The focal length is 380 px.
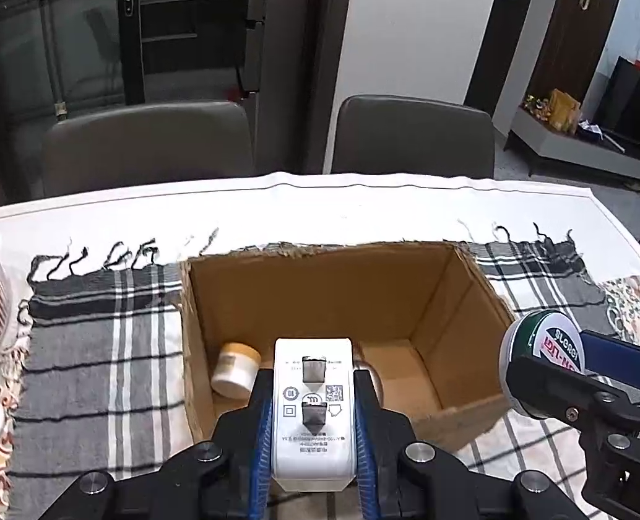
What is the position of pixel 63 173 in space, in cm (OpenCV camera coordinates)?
(-43.3, -15.6, 52.9)

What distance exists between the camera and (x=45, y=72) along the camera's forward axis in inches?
42.17

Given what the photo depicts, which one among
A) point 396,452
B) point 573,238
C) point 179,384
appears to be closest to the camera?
point 396,452

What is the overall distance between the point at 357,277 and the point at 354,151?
0.436 metres

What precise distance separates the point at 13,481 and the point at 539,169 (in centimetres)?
303.9

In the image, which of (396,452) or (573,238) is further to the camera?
(573,238)

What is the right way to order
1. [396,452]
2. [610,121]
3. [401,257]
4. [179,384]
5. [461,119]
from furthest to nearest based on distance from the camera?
[610,121], [461,119], [179,384], [401,257], [396,452]

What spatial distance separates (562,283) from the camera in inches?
21.13

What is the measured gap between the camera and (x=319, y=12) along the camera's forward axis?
3.925 ft

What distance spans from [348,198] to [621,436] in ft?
1.822

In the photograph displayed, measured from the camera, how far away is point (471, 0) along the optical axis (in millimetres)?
1162

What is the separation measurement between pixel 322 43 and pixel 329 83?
169 mm

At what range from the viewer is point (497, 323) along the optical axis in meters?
0.278

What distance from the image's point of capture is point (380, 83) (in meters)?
1.387

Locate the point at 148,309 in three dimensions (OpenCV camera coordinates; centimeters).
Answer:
(-19.8, 5.6, 40.8)

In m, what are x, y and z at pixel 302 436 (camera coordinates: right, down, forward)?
(-0.005, 0.049, 0.097)

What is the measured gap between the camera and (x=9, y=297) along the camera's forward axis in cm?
38.1

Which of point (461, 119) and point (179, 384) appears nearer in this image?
point (179, 384)

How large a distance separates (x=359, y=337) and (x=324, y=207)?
0.253 metres

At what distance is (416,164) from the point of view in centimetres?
73.2

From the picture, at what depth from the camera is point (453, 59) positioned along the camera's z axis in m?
1.355

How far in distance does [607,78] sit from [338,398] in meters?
3.595
